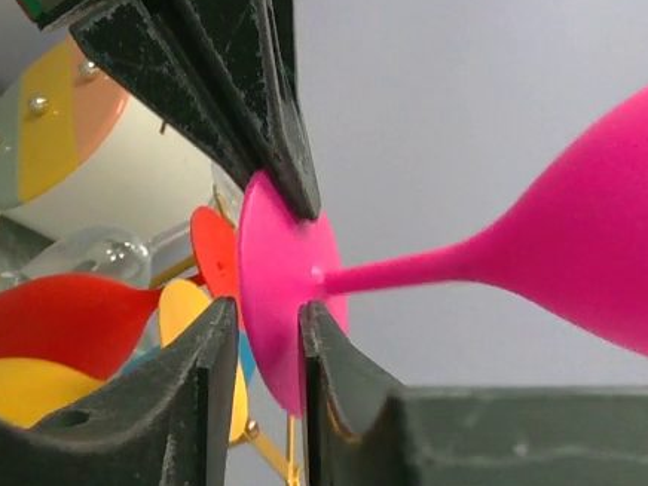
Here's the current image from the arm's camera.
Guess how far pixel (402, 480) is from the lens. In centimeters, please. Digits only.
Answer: 3.5
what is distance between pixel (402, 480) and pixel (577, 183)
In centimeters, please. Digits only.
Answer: 12.5
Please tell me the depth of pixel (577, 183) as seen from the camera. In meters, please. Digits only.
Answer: 0.143
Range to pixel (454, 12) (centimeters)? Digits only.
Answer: 70.3
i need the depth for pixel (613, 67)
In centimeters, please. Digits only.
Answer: 64.9
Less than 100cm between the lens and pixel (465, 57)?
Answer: yes
